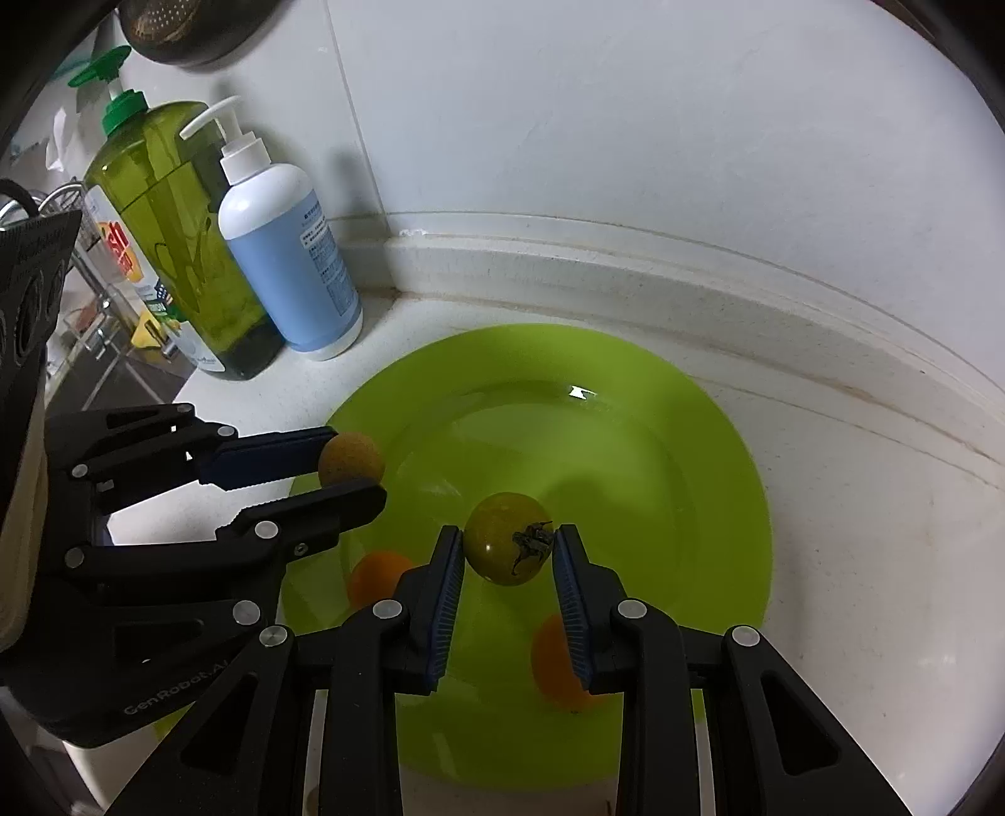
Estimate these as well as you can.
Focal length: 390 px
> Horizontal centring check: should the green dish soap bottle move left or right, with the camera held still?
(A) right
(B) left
A
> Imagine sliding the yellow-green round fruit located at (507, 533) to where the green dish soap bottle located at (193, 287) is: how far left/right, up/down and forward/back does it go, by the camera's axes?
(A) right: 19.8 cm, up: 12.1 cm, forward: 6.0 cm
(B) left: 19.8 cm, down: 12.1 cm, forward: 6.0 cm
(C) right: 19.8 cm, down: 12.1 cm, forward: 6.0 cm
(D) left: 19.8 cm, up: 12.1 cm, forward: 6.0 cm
D
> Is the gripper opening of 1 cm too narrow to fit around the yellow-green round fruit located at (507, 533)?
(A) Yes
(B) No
A
